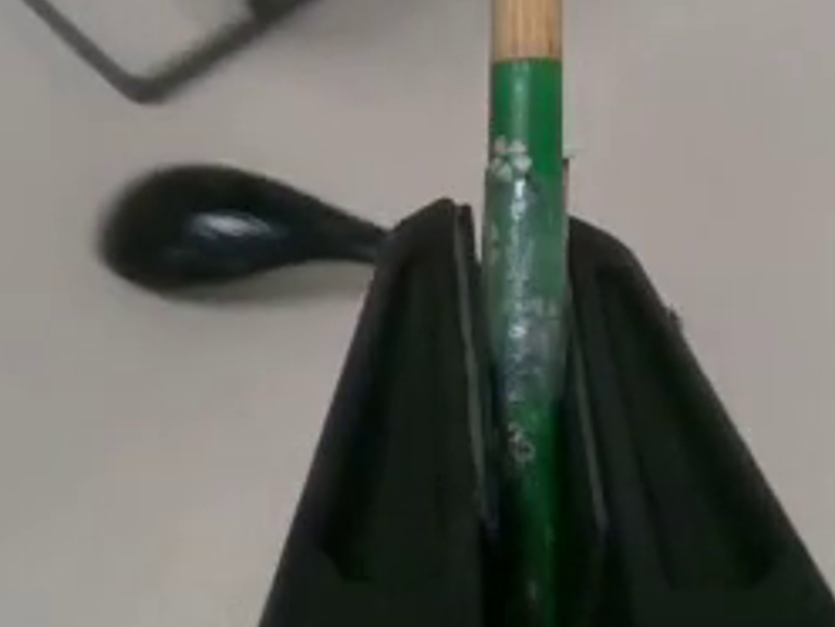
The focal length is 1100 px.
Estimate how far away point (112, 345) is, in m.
0.33
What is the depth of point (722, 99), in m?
0.41
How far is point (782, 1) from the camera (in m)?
0.45
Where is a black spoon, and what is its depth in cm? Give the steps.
Pixel: (207, 224)
Opposite edges: (103, 239), (326, 205)
Size in pixels = √((326 − 103)² + (239 − 205)²) = 226 px
Physical size ≈ 6.7 cm
Distance = focal length × physical size / size in pixels = 1100 × 6.7 / 226 = 32.6 cm
